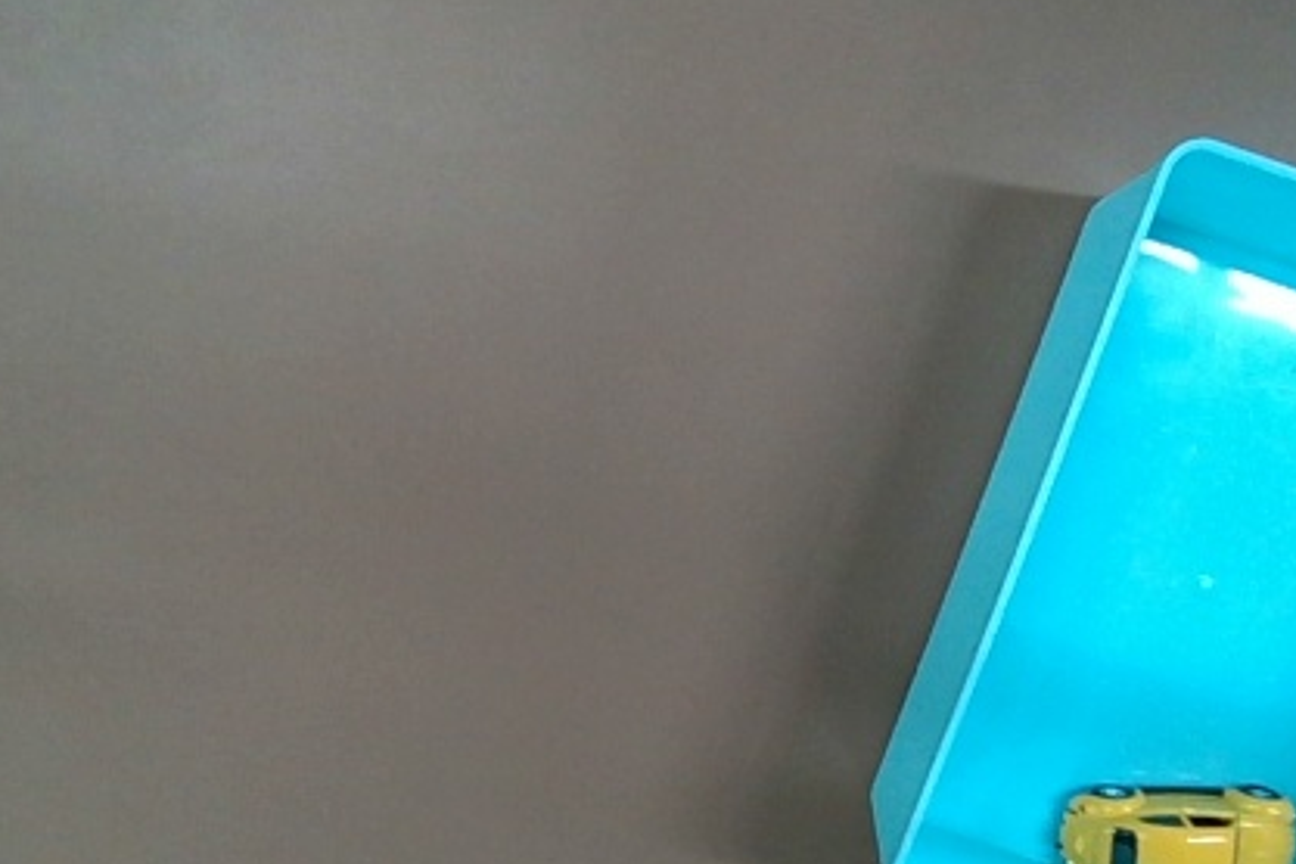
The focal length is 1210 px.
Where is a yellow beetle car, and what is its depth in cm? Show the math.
Location: (1129, 840)
Opposite edges: (1058, 843), (1294, 843)
Size in the image = 1294 - 1058 = 236 px
Real size ≈ 9.9 cm
Distance from the camera = focal length × real size / size in the image = 1210 × 9.9 / 236 = 50.8 cm
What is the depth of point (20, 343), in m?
0.554
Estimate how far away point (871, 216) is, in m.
0.539
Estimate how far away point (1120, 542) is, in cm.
53.2
